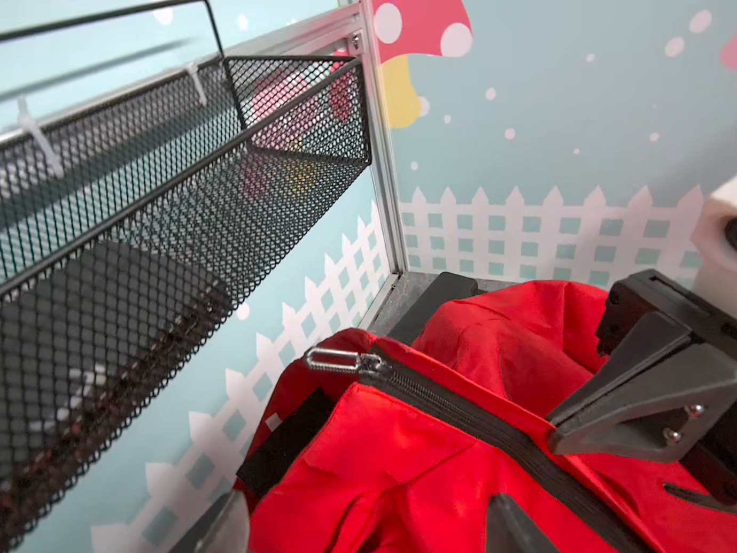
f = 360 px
> Along the approach direction, how far is the zipper at <378, 370> past the fingertips? Tell me briefly.
Approximately 3.3 in.
> Lateral shift needed to align the end effector with the zipper at <378, 370>? Tell me briefly.
From here, 0.3 in to the right.
